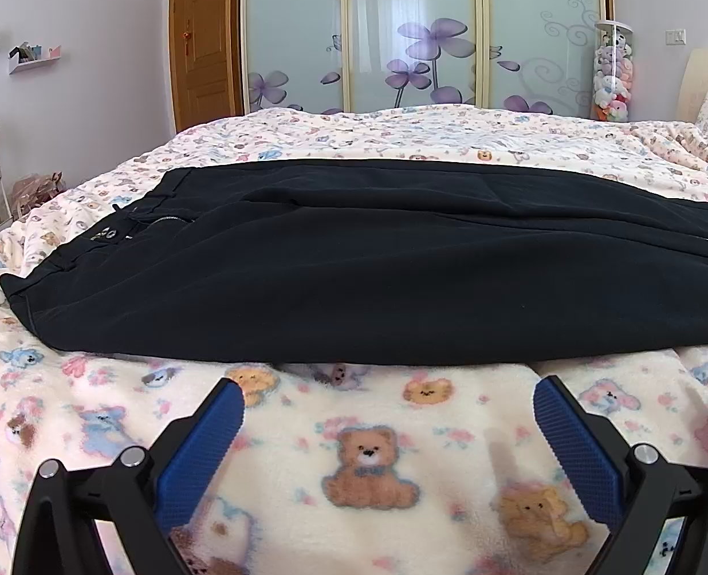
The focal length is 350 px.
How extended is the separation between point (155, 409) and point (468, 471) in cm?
13.8

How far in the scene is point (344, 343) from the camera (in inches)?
6.82

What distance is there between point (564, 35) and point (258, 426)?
2.548m

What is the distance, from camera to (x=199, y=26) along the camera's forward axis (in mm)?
2275

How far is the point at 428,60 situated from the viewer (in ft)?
5.996

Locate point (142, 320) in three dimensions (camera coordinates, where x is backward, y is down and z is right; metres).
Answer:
(-0.186, 0.020, -0.129)

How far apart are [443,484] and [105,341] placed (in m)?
0.205

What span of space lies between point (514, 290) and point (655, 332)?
0.328 feet

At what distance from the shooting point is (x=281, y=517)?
0.323 feet

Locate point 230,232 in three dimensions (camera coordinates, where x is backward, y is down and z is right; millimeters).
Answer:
(-267, -43, -99)

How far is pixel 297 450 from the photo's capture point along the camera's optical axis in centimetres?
12.4

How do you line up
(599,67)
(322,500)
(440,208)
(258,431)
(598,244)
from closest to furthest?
(322,500)
(258,431)
(598,244)
(440,208)
(599,67)

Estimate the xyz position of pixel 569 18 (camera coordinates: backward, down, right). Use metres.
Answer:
(-1.432, -1.743, 1.320)

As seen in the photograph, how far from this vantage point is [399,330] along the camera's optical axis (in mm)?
178

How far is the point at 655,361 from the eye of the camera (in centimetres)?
13.6

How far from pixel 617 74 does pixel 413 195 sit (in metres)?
2.117

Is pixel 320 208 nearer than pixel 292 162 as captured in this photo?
Yes

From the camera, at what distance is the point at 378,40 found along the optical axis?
5.937 feet

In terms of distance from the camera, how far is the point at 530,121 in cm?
96.9

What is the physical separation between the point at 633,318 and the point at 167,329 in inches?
11.12

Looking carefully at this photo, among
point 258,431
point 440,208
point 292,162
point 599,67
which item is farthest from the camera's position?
point 599,67

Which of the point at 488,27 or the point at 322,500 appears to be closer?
the point at 322,500
